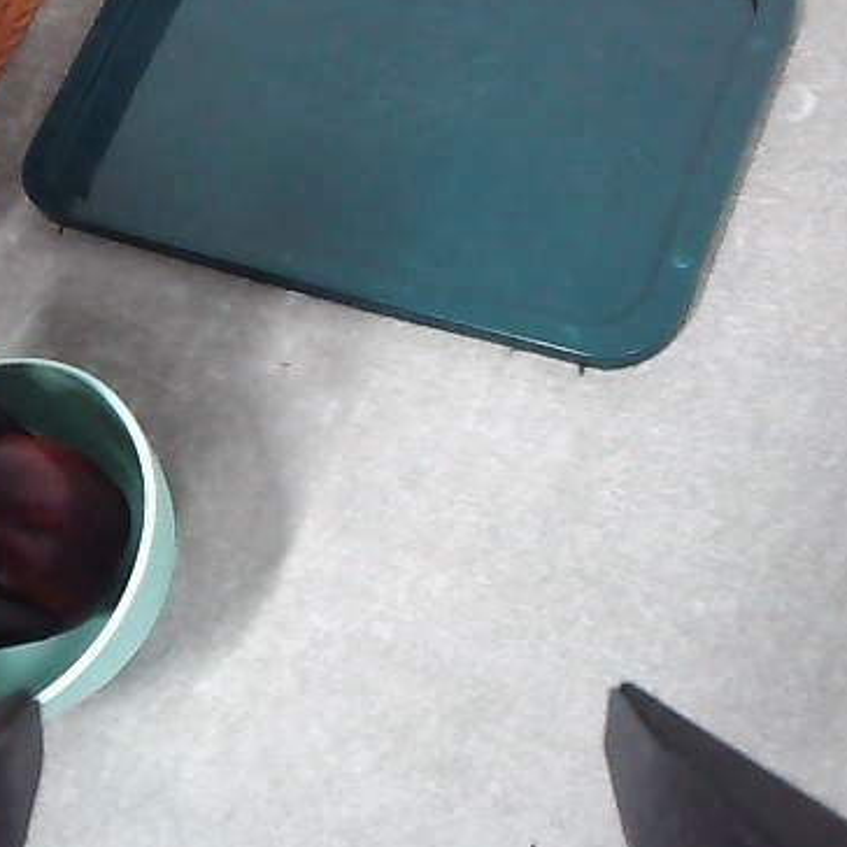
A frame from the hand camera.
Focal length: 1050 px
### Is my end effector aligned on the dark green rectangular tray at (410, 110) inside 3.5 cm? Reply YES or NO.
NO.

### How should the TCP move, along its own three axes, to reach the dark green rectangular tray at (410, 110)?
Right by 3.3 cm, up by 5.5 cm, forward by 31.1 cm.

